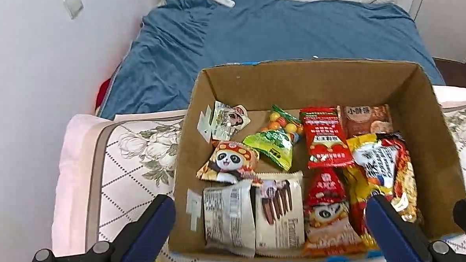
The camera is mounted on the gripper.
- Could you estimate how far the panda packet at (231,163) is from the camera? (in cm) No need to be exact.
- about 30 centimeters
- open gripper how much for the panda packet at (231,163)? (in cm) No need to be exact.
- about 6 centimeters
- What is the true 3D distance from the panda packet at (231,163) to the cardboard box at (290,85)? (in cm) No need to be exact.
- about 14 centimeters
